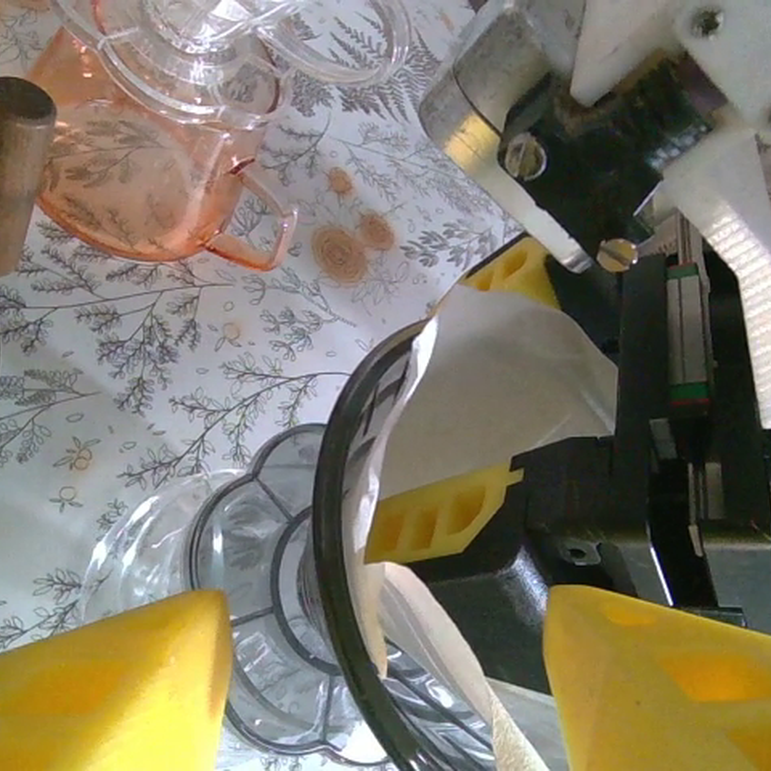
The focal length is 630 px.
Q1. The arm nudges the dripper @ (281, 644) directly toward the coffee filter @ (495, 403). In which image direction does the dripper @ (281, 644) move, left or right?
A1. right

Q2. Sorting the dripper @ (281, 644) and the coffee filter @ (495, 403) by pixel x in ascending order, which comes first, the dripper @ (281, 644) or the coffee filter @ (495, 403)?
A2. the dripper

